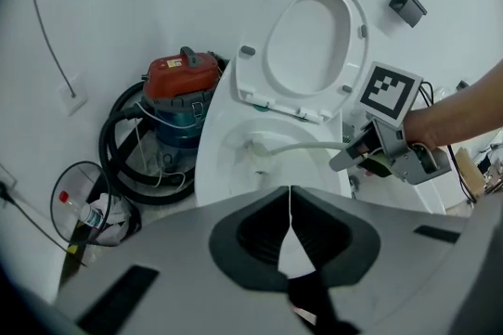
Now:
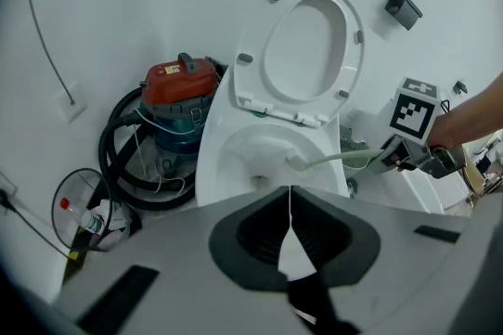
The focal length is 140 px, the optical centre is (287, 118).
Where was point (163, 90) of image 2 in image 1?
[165, 83]
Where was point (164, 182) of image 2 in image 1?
[165, 176]
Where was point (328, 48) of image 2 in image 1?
[331, 42]
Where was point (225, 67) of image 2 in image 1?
[226, 61]
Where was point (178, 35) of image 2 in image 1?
[181, 30]
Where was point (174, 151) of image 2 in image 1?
[175, 146]
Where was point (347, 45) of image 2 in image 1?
[351, 39]
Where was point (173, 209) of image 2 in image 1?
[173, 204]
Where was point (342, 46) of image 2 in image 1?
[346, 41]
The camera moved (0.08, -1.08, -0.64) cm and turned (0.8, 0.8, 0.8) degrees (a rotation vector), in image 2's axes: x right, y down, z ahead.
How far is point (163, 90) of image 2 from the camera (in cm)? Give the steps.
Same point in image 1: (165, 83)
Lens distortion: too large to triangulate
Estimated depth ≈ 37.0 cm
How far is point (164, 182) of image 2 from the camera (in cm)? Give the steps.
Same point in image 1: (165, 176)
Lens distortion: too large to triangulate
Estimated depth ≈ 45.3 cm
